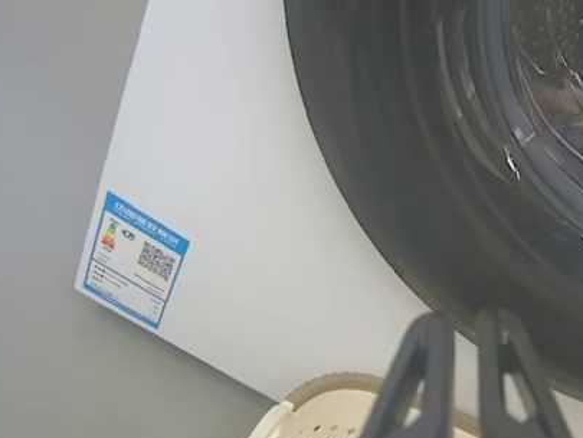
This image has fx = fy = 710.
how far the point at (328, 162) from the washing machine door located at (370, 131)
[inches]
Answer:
Around 1.4 in, point to point.
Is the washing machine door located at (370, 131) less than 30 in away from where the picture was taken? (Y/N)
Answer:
Y.
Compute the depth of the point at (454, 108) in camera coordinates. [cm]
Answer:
Close to 37.0 cm.
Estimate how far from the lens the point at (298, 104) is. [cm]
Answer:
Roughly 42.6 cm from the viewpoint.
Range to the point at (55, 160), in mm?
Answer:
Looks like 730 mm.
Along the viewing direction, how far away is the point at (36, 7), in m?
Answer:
The camera is 0.898 m from the point at (36, 7).
